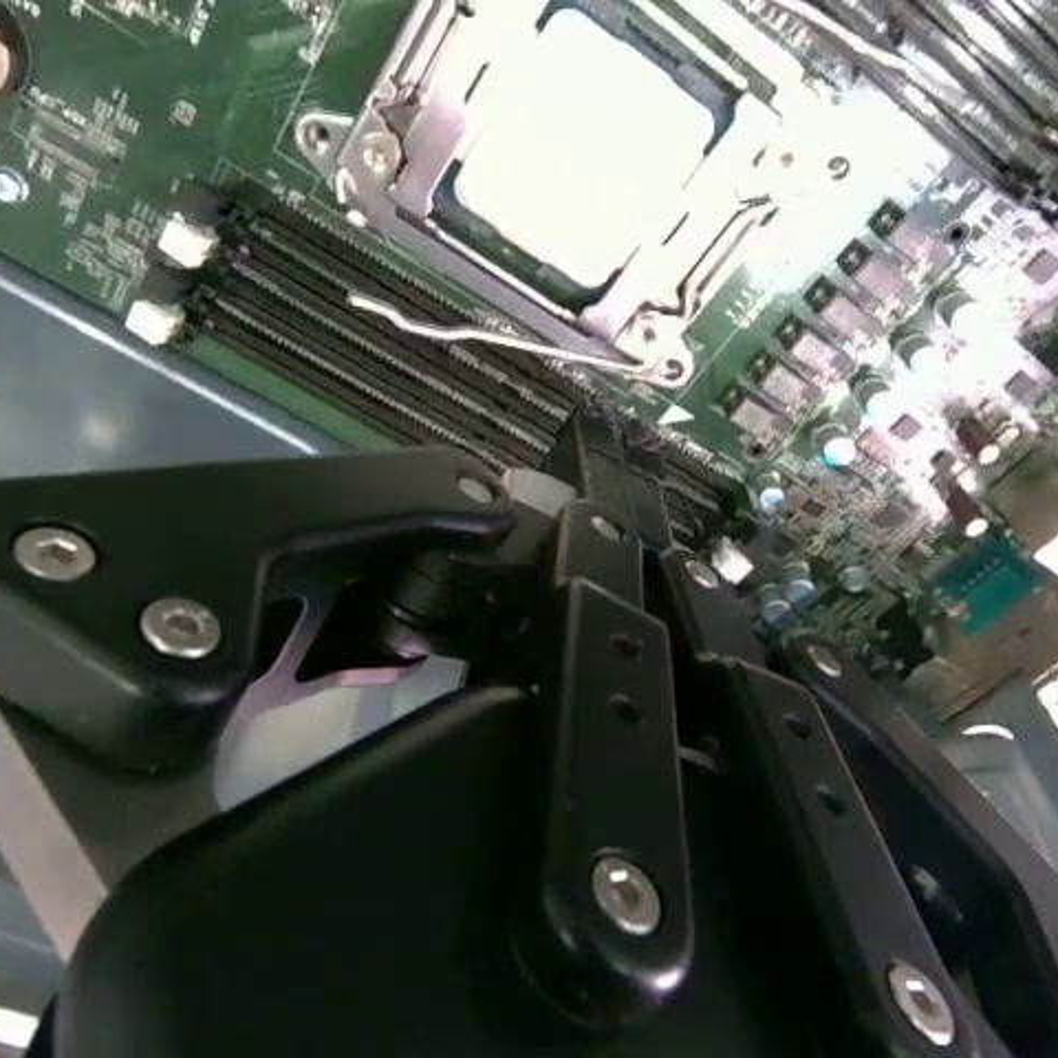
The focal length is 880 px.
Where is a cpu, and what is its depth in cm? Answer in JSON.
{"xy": [571, 133], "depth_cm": 17.3}
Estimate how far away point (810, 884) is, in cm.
7.2
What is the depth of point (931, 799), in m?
0.10
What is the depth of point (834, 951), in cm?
6.6
